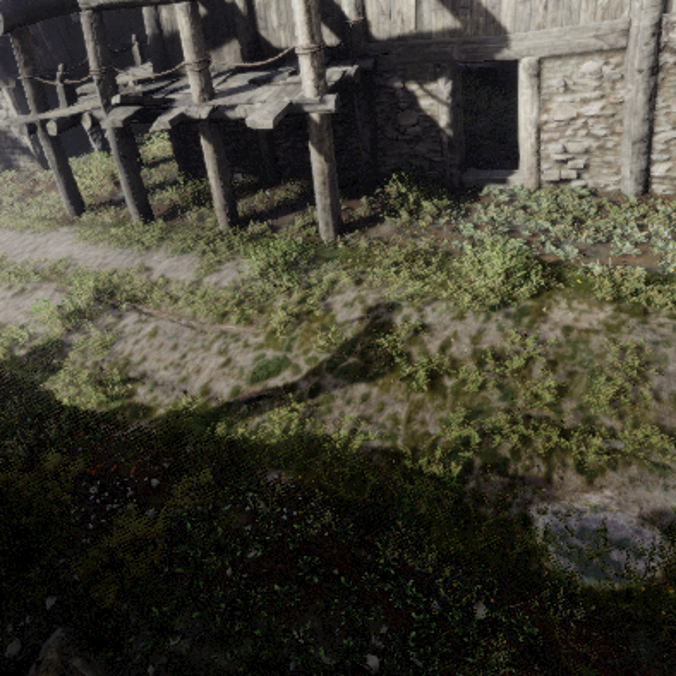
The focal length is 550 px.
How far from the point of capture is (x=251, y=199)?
12326mm

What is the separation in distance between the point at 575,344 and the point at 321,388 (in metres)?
3.42

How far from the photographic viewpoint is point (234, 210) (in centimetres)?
1111

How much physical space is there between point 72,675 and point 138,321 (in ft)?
17.5

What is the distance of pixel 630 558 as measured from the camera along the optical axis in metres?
5.51

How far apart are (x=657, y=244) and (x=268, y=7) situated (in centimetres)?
833

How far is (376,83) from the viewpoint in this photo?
34.9ft

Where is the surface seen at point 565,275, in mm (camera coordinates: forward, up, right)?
(8743, 1010, 3494)

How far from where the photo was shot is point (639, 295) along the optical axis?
8.14 m

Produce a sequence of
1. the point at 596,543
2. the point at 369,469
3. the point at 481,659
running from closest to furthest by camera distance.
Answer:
the point at 481,659, the point at 596,543, the point at 369,469

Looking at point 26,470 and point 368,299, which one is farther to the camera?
point 368,299

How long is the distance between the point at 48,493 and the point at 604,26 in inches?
423

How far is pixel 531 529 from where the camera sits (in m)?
5.92

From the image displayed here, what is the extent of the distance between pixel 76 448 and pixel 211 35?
8.90m

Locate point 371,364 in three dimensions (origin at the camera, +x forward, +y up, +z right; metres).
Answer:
(7.81, -0.34, 0.44)

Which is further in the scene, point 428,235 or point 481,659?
point 428,235

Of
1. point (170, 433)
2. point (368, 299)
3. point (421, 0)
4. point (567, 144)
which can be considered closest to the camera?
point (170, 433)

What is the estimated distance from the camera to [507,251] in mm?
8672

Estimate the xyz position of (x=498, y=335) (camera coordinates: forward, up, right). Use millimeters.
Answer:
(7880, 71, 2210)

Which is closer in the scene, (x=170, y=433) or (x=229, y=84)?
(x=170, y=433)

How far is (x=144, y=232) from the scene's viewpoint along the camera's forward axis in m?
11.7

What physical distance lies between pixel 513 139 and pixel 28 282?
1097cm

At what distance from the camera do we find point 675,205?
9649mm
